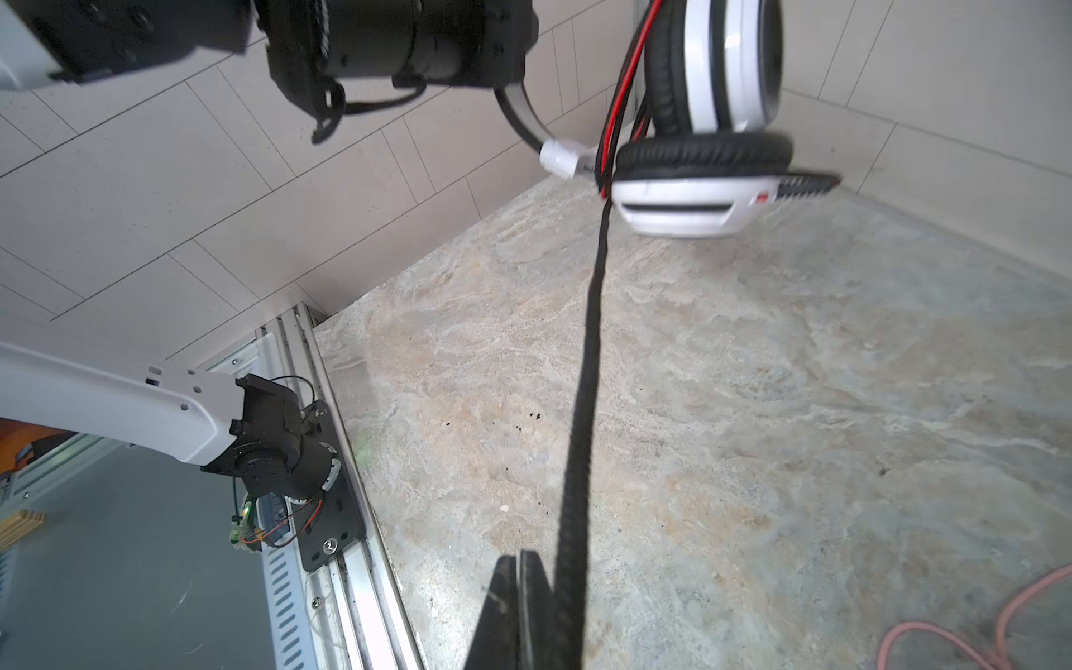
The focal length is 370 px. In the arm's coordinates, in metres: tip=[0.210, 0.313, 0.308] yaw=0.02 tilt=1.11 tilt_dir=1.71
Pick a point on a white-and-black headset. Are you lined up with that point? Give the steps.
White-and-black headset: pixel (698, 177)
Where the gripper would land if lowered straight down: (590, 630)
Gap right in the image ≈ 0.103 m
Gap up in the image ≈ 0.195 m
Image right, in the arm's axes = (cos(yaw), sin(yaw)) = (cos(0.02), sin(0.02)) = (1.000, 0.020)
Image up, in the arm's axes = (-sin(yaw), cos(yaw)) = (-0.020, 1.000)
Move = gap right * image right + gap up * image up = 0.103 * (1.000, 0.020) + 0.195 * (-0.020, 1.000) = (0.099, 0.197) m
Target = tip + move = (0.210, 0.313) + (0.099, 0.197) = (0.309, 0.510) m
Distance to move = sqrt(0.099^2 + 0.197^2) = 0.220 m
Lined up (within 0.02 m)? 0.220 >= 0.02, so no
